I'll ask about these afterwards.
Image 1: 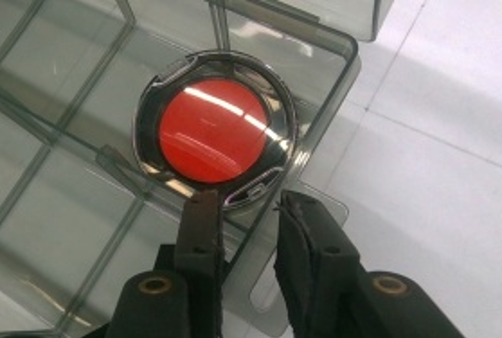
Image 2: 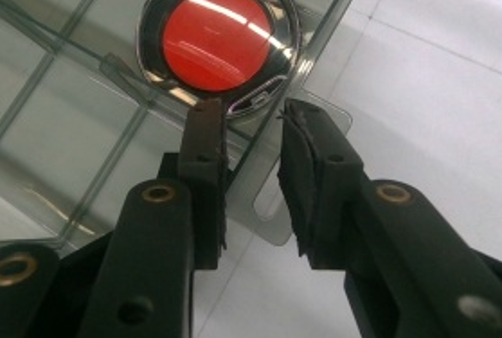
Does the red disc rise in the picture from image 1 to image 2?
yes
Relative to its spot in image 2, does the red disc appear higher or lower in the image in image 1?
lower
